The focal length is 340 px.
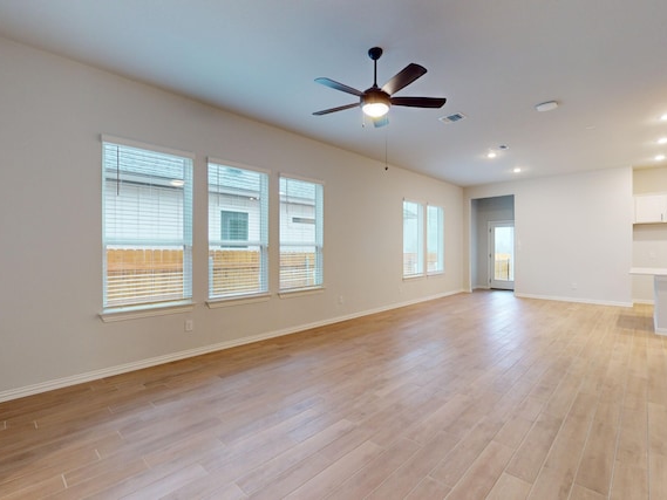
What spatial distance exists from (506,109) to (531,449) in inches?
147

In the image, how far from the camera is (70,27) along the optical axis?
2.73 metres

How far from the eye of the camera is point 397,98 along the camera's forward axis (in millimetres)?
2834

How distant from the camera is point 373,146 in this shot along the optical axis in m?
5.74

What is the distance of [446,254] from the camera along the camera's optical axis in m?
8.78

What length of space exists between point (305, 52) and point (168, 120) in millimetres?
1856

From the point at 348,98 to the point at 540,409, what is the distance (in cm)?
358

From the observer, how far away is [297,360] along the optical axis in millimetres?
3841

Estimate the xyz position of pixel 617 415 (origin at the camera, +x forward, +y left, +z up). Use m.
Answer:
(2.52, -2.18, -1.27)

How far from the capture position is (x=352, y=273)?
6.07m

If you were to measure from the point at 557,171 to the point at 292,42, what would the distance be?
7.12 meters

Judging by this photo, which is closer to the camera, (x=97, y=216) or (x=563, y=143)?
(x=97, y=216)

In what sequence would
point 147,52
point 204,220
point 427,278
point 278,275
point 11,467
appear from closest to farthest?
point 11,467, point 147,52, point 204,220, point 278,275, point 427,278

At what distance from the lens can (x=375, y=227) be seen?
657 cm

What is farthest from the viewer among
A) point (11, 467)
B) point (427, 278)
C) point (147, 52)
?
point (427, 278)

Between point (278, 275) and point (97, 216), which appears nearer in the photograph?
point (97, 216)

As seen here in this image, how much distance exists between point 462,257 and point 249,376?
7.70m

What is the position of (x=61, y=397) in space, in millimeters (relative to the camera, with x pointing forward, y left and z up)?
(2965, 2344, -1276)

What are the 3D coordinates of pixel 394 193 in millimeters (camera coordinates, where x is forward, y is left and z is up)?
(7069, -1297, 1189)

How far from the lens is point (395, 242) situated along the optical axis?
7.04m

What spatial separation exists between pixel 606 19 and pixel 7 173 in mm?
4975

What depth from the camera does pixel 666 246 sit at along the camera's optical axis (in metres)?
7.01
